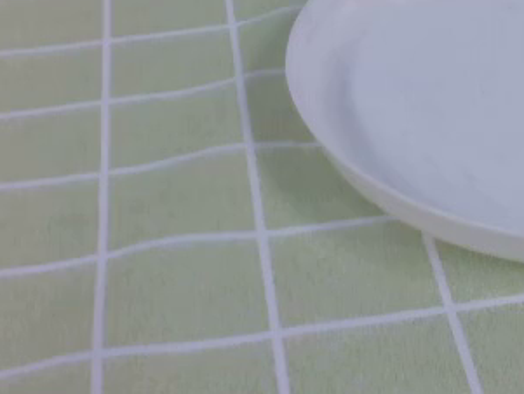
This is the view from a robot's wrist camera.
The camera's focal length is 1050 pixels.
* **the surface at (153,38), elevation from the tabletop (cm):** 0.0
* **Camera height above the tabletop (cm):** 21.3
